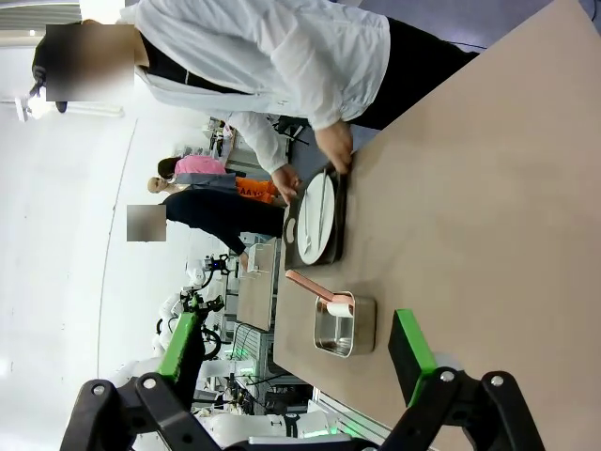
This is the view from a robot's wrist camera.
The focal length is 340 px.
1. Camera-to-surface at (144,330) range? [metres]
4.09 meters
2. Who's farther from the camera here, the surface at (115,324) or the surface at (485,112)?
The surface at (115,324)
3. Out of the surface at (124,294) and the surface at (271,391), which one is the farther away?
The surface at (124,294)
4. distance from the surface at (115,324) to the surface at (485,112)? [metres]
4.66 meters
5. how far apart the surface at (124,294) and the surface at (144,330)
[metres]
0.54 meters
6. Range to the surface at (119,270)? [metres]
4.06 meters
